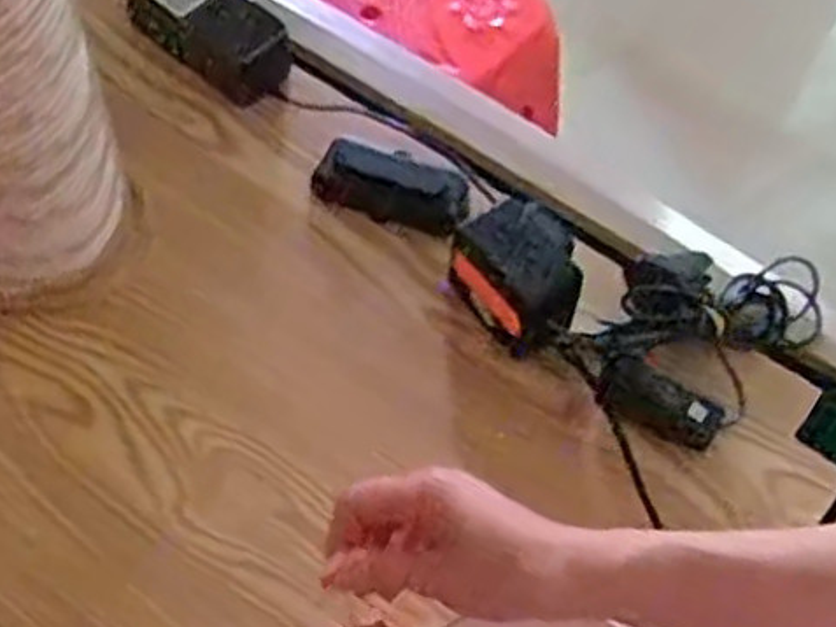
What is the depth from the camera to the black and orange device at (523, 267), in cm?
74.7
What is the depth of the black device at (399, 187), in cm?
80.5
